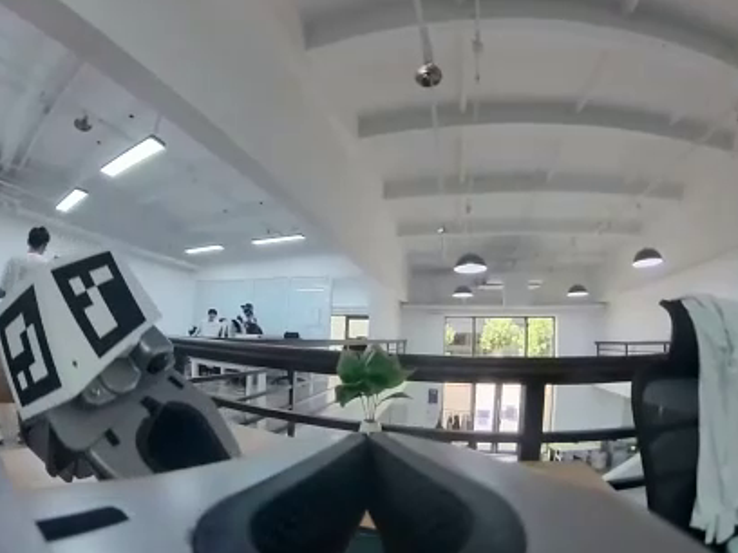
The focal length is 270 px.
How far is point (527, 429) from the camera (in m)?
0.689
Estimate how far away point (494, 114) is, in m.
2.622
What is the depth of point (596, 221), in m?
4.267
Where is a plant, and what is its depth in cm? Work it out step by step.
Pixel: (366, 374)
Opposite edges: (340, 383), (402, 383)
Size in pixels = 402 - 340 = 62 px
Physical size: about 12.5 cm
Distance from the camera = focal length * physical size / size in pixels = 270 * 12.5 / 62 = 54.4 cm
